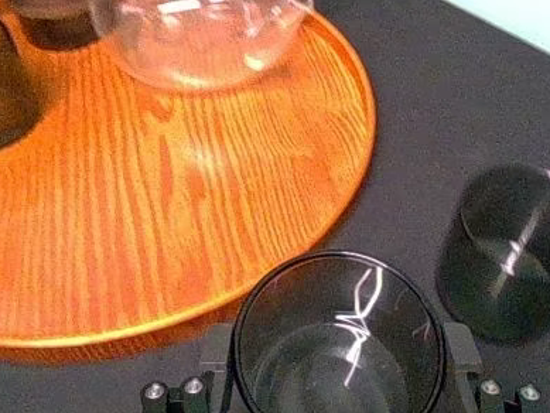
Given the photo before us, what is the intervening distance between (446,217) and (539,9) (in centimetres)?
21.0

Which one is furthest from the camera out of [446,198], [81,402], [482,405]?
[446,198]

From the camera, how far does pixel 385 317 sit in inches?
7.77

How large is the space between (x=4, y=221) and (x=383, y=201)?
21.0 cm

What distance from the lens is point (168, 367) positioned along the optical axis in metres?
0.26

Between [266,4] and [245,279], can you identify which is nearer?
[245,279]

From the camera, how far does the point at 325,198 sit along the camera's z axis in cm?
31.7

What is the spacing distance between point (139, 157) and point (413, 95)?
187 mm

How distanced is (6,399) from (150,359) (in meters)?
0.06

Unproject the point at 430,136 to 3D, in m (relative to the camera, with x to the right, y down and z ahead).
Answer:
(0.100, -0.045, 0.351)

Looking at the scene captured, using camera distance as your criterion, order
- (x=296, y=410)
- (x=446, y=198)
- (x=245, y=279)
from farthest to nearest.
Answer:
(x=446, y=198) > (x=245, y=279) > (x=296, y=410)

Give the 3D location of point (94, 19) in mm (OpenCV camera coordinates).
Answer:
(-120, -125, 374)

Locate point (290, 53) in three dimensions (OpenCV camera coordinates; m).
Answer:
(0.012, -0.114, 0.407)

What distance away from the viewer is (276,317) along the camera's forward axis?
197mm

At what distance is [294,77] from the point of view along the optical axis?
1.275ft

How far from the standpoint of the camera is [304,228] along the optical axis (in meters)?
0.30

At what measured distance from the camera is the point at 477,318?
0.844 ft

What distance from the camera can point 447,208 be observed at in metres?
0.31

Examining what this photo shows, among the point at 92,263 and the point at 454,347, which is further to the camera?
the point at 92,263

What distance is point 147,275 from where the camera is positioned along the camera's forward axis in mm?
291

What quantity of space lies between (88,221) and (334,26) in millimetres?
243

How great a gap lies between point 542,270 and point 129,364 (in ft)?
0.69

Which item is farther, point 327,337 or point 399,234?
point 399,234
